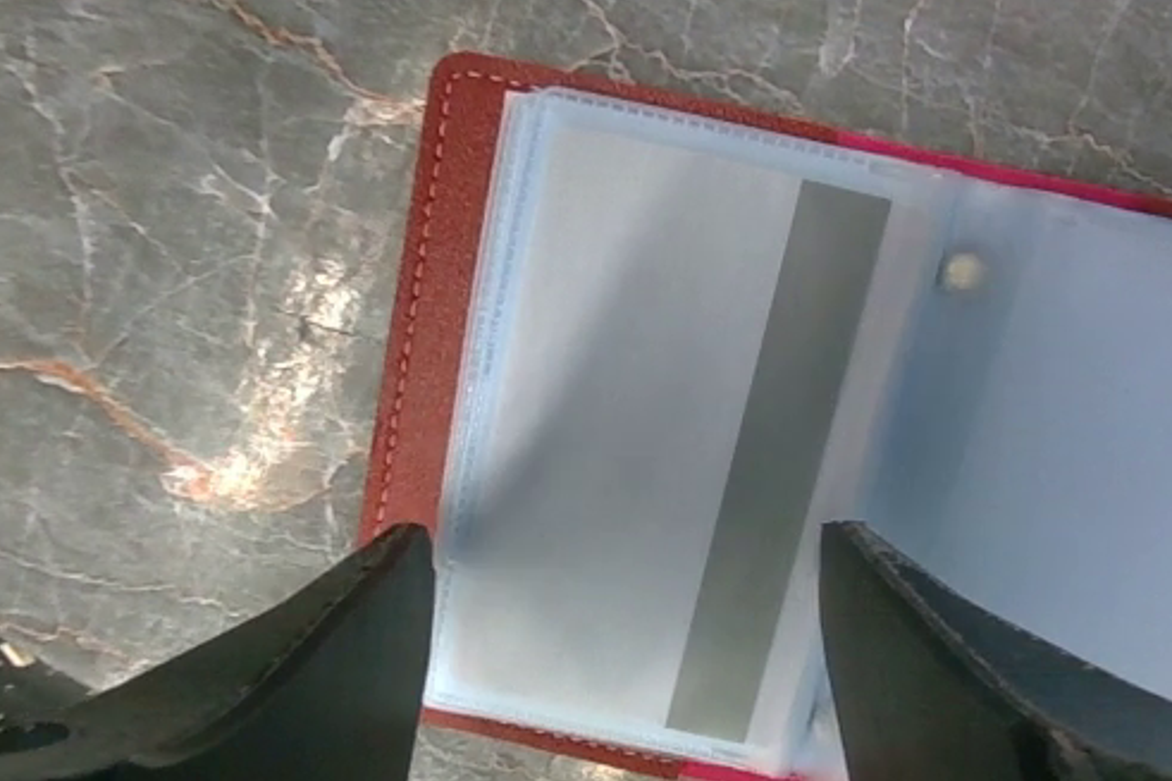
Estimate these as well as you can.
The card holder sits 6.2 inches from the camera.
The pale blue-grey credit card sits 6.1 inches from the camera.
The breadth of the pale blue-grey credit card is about 2.4 inches.
